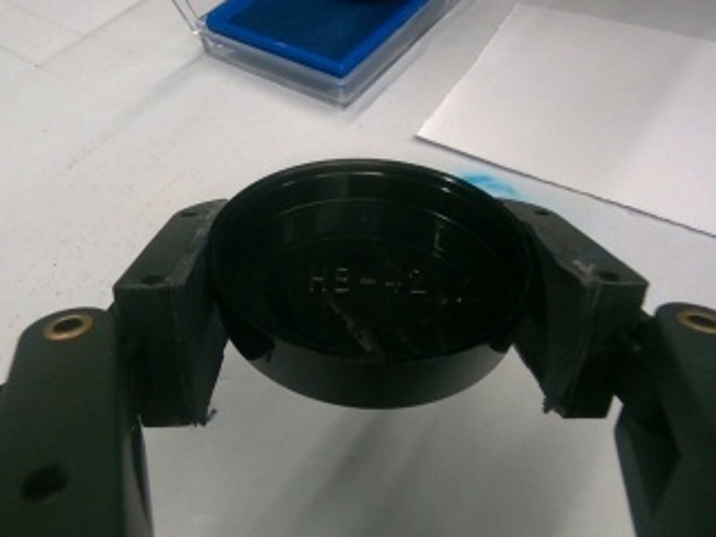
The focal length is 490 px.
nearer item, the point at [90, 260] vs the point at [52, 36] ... the point at [90, 260]
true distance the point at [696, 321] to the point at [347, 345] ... 5.6 cm
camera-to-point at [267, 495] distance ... 12.3 cm
